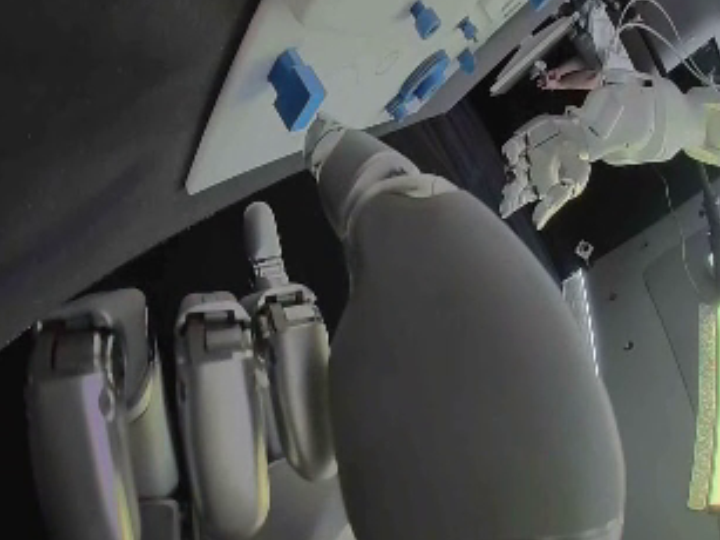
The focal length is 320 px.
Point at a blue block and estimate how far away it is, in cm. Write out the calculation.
Pixel: (301, 92)
Edges: (275, 102), (316, 75)
Apparent size = sqrt((316 - 275)**2 + (102 - 75)**2) = 49 px
Physical size ~ 2.1 cm
Distance from the camera = focal length * physical size / apparent size = 320 * 2.1 / 49 = 13.7 cm
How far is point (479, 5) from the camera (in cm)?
23.5
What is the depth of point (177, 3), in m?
0.08
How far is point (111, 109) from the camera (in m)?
0.09
